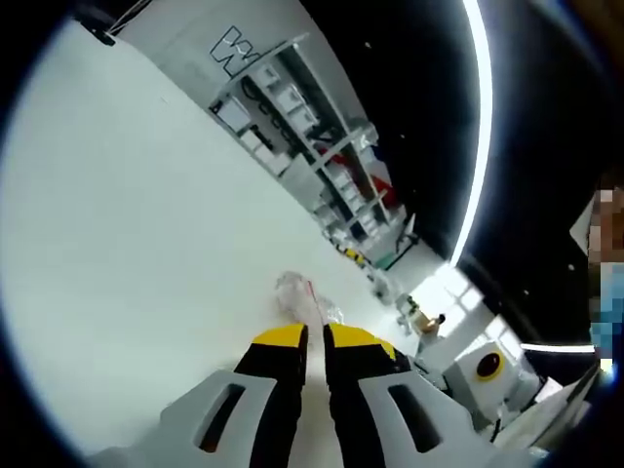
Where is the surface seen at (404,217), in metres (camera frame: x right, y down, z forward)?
(2.464, -0.427, 5.399)

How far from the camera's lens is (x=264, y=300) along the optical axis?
168 mm

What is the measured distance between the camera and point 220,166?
1.220 feet

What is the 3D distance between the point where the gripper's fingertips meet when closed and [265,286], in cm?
8.1

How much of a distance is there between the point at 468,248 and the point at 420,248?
1496 millimetres

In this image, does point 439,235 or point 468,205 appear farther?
point 439,235

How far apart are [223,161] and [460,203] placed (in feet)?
12.838

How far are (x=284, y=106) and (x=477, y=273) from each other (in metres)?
5.419

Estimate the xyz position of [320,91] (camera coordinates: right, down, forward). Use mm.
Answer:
(56, -1708, 2071)

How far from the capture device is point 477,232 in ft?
10.431

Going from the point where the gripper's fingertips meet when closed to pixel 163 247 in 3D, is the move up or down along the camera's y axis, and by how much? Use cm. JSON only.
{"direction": "up", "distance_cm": 4.2}

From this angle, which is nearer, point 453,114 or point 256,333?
point 256,333

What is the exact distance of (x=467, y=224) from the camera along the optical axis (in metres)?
2.822

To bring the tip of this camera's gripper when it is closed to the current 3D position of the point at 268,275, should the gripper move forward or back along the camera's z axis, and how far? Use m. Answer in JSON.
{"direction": "forward", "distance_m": 0.090}

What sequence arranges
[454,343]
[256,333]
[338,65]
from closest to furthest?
[256,333]
[338,65]
[454,343]

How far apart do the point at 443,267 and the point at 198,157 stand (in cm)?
567.4

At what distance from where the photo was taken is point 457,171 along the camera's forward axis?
257.6 centimetres

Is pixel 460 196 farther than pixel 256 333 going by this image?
Yes

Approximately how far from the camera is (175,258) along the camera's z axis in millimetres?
111

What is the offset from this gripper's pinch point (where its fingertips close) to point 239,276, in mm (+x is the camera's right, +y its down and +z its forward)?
(-61, -14, 39)

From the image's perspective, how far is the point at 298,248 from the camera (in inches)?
16.69

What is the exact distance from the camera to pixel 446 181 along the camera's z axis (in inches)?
118.68

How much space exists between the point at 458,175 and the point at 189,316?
140.83 inches

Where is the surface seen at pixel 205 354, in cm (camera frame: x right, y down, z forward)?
(-5.4, 6.0, 7.9)

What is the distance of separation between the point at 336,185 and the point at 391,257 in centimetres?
158.7

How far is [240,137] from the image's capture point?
2.151m

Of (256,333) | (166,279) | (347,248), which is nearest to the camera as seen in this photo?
(166,279)
